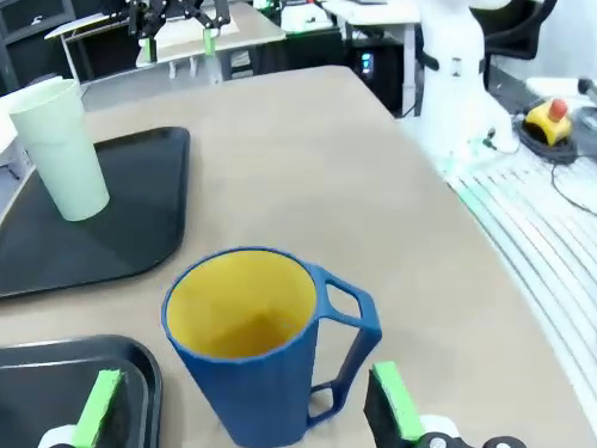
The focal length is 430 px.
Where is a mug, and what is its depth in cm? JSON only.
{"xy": [241, 313], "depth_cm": 26.0}
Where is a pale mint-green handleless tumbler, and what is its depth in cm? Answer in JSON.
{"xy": [45, 110], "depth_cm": 40.9}
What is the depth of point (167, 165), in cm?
57.7
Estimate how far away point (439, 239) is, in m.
0.387
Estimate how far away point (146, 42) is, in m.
0.572
